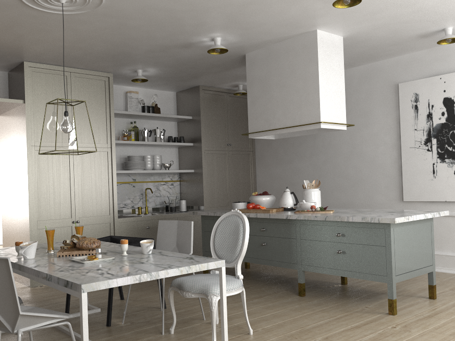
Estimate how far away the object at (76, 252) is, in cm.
314.4
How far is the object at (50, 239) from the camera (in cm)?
315.2
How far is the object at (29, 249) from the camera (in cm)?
290.0
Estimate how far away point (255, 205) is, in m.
4.492
